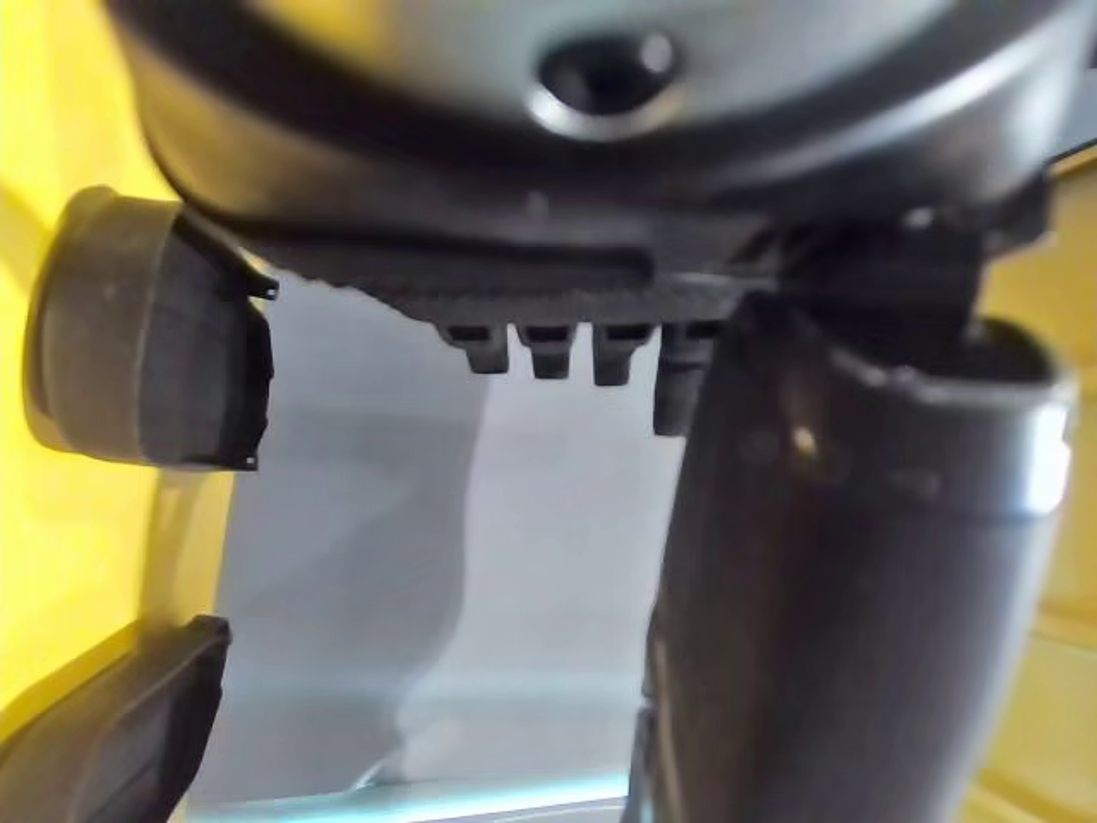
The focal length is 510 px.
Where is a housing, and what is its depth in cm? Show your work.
Pixel: (144, 335)
Edges: (135, 464), (167, 203)
Apparent span = sqrt((167 - 135)^2 + (464 - 203)^2) = 263 px
Physical span: about 12.7 cm
Distance from the camera = focal length * physical span / apparent span = 510 * 12.7 / 263 = 24.6 cm
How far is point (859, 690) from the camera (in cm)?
5.2
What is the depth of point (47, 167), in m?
0.21
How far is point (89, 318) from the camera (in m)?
0.21
